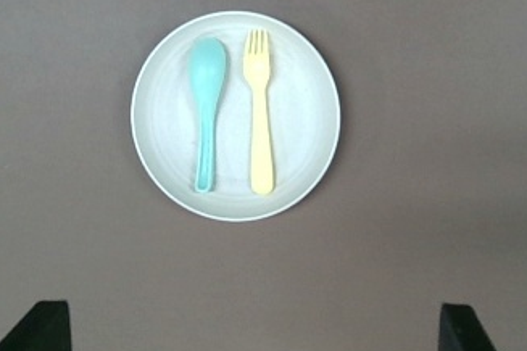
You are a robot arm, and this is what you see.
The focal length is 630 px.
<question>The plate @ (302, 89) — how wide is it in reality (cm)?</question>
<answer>approx. 20.1 cm</answer>
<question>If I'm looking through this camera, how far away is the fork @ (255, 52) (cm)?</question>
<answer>approx. 59.8 cm</answer>
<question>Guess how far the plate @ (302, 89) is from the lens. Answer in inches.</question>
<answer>approx. 23.9 in</answer>
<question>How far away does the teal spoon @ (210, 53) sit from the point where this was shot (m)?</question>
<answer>approx. 0.595 m</answer>
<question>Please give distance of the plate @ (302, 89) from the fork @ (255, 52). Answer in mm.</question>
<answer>approx. 58 mm</answer>
